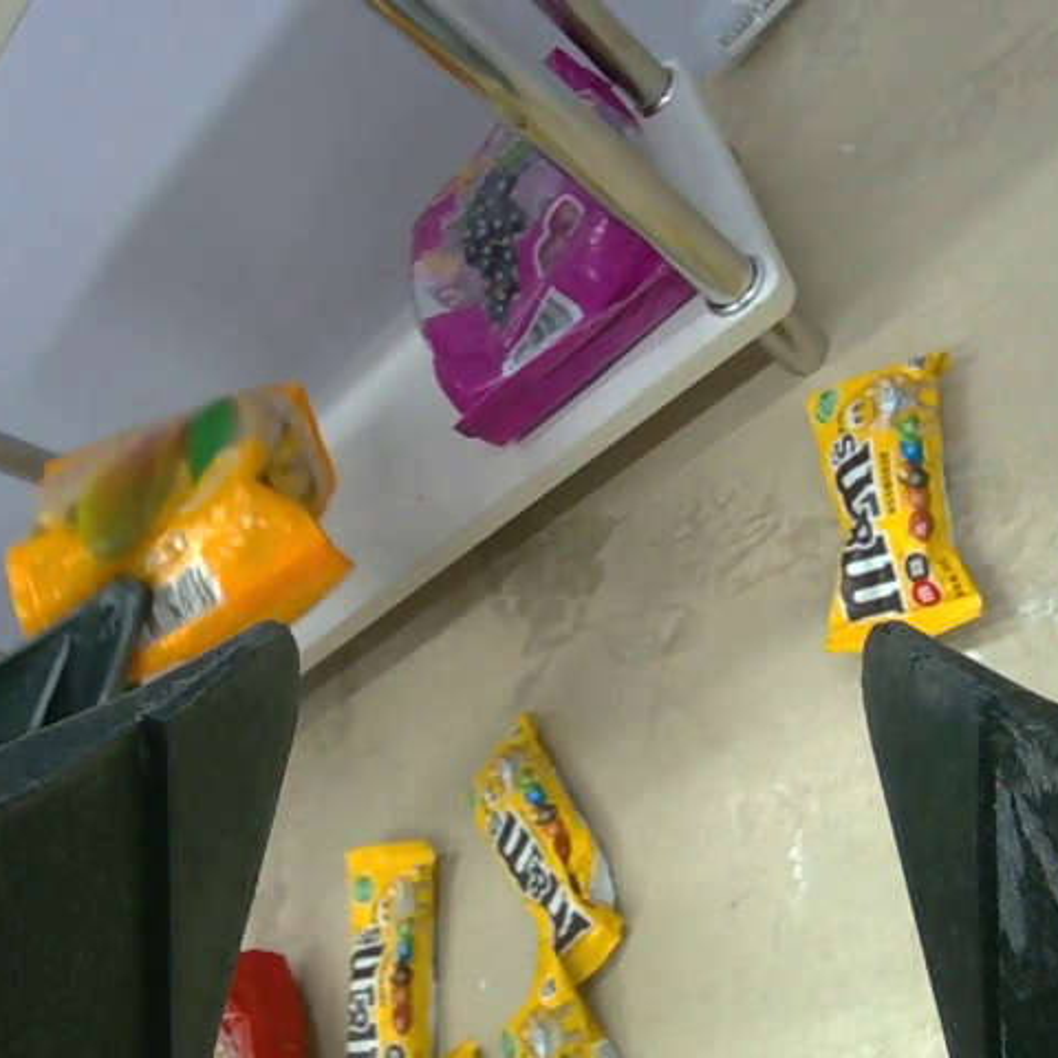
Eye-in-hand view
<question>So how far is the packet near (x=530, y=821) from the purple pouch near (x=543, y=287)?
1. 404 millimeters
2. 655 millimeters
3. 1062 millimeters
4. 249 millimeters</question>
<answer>4. 249 millimeters</answer>
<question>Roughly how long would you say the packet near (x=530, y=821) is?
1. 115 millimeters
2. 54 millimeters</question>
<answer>1. 115 millimeters</answer>
